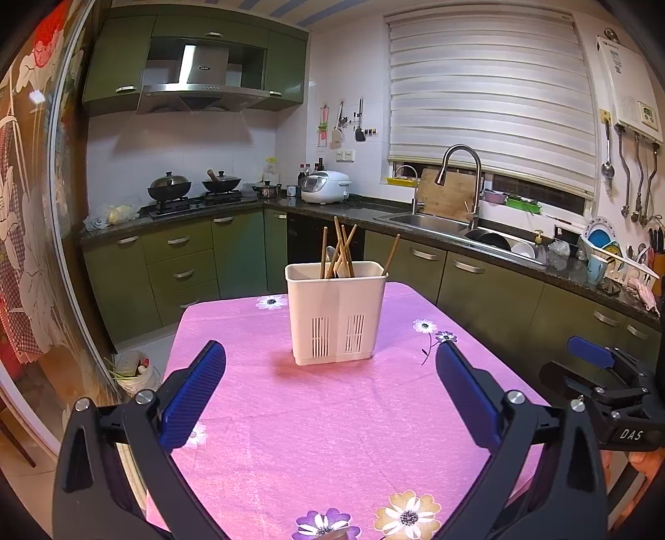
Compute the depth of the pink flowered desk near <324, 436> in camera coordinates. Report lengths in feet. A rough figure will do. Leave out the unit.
1

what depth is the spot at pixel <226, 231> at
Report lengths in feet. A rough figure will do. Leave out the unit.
5

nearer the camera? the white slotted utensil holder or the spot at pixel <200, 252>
white slotted utensil holder

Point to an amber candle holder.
no amber candle holder in view

